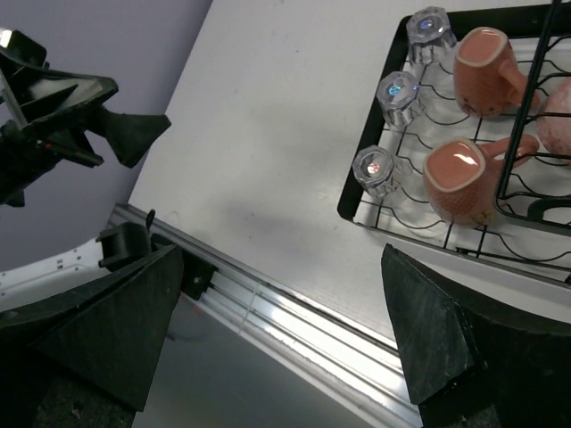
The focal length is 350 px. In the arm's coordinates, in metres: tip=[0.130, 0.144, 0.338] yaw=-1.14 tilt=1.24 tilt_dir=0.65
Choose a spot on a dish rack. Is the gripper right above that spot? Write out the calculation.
Dish rack: at (536, 251)
Going straight down, the gripper lands at: (444, 298)
Offset right in the picture ≈ 0.100 m
Offset up in the picture ≈ 0.043 m
Picture right, in the arm's axes = (cos(yaw), sin(yaw)) = (cos(-1.14), sin(-1.14)) = (0.418, -0.909)
Picture up, in the arm's axes = (-sin(yaw), cos(yaw)) = (0.909, 0.418)
Move = offset right × picture right + offset up × picture up = 0.100 × (0.418, -0.909) + 0.043 × (0.909, 0.418) = (0.081, -0.073) m
Target = tip + move = (0.130, 0.144) + (0.081, -0.073) = (0.211, 0.071) m
Length of the move = √(0.081² + (-0.073)²) = 0.109 m
Lined up (within 0.02 m)? 0.109 ≥ 0.02, so no
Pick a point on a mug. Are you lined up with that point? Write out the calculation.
Mug: at (462, 169)
Going straight down, the gripper lands at: (444, 298)
Offset right in the picture ≈ 0.053 m
Offset up in the picture ≈ 0.106 m
Picture right, in the arm's axes = (cos(yaw), sin(yaw)) = (cos(-1.14), sin(-1.14)) = (0.418, -0.909)
Picture up, in the arm's axes = (-sin(yaw), cos(yaw)) = (0.909, 0.418)
Move = offset right × picture right + offset up × picture up = 0.053 × (0.418, -0.909) + 0.106 × (0.909, 0.418) = (0.119, -0.004) m
Target = tip + move = (0.130, 0.144) + (0.119, -0.004) = (0.249, 0.140) m
Length of the move = √(0.119² + (-0.004)²) = 0.119 m
Lined up (within 0.02 m)? 0.119 ≥ 0.02, so no
